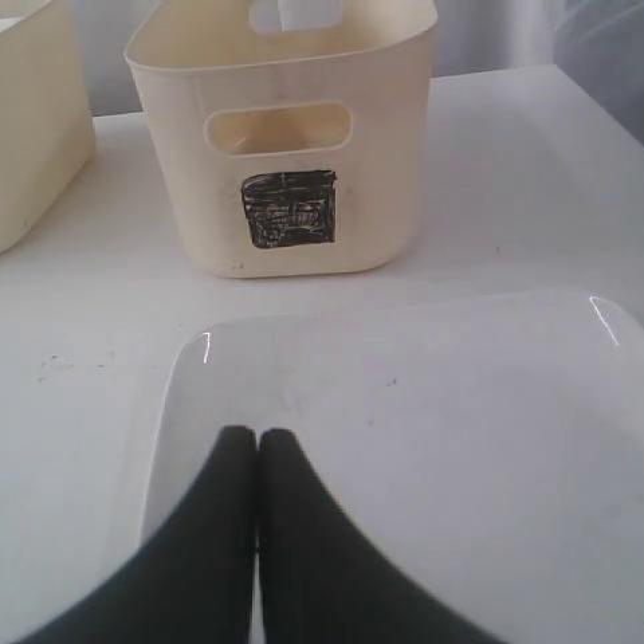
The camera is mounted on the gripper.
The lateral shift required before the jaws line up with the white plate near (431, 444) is nine centimetres right.
